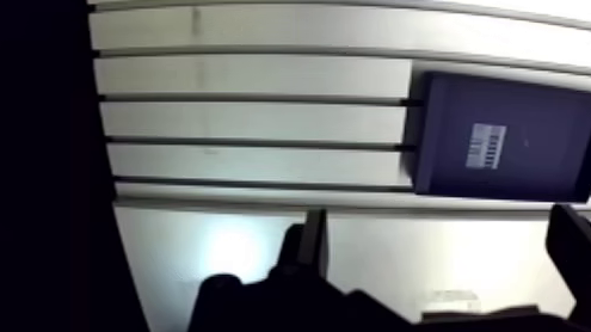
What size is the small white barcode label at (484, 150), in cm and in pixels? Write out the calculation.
Actual span ~ 5.0 cm
Opposite edges: (481, 169), (490, 124)
Span in pixels = sqrt((490 - 481)**2 + (169 - 124)**2) = 46 px
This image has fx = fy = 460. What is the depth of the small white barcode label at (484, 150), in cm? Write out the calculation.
Distance = focal length * actual span / span in pixels = 460 * 5.0 / 46 = 50.0 cm
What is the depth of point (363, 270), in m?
0.538
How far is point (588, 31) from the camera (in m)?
0.424
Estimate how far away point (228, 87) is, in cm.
44.5
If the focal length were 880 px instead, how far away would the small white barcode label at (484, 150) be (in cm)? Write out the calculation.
Distance = focal length * actual span / span in pixels = 880 * 5.0 / 46 = 95.7 cm
